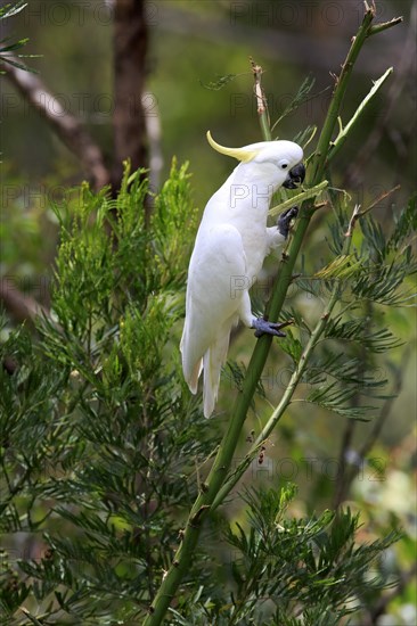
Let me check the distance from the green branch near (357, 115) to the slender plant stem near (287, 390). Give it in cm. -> 42.1cm
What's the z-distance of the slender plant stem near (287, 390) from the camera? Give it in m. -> 2.087m
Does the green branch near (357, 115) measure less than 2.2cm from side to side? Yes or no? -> yes
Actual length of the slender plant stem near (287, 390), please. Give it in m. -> 0.459m
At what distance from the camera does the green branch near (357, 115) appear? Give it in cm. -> 206.2cm
